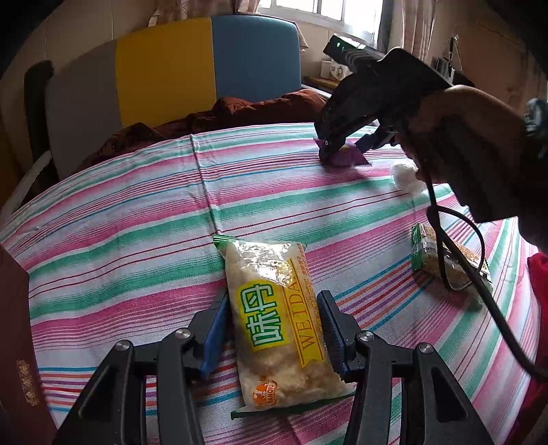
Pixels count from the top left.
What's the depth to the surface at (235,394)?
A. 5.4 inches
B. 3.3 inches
B

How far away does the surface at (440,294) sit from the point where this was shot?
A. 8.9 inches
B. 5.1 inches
B

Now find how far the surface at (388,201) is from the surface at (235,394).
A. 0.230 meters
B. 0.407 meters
A

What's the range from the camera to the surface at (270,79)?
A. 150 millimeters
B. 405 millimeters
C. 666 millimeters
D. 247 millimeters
C

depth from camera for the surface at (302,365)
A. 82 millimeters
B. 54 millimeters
A

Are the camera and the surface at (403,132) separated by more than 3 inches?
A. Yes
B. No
A

